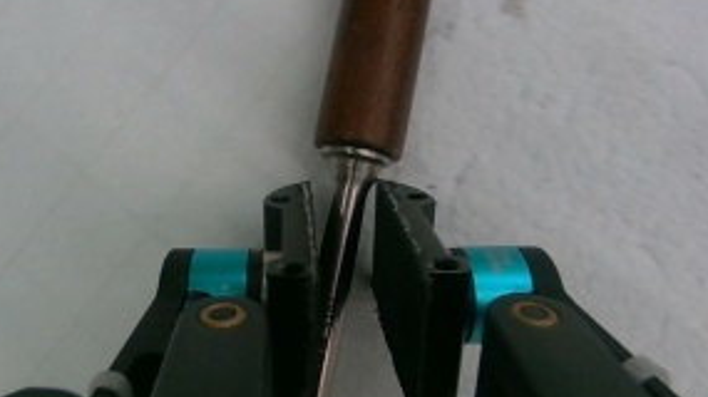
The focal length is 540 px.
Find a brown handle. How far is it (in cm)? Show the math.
Position in the image: (366, 102)
Edges: (341, 22), (422, 37)
Size in pixels = √((422 − 341)² + (37 − 22)²) = 82 px
Real size ≈ 1.4 cm
Distance = focal length × real size ÷ size in pixels = 540 × 1.4 ÷ 82 = 9.2 cm
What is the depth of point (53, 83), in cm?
11.7
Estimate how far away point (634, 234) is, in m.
0.104
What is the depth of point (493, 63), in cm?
11.0
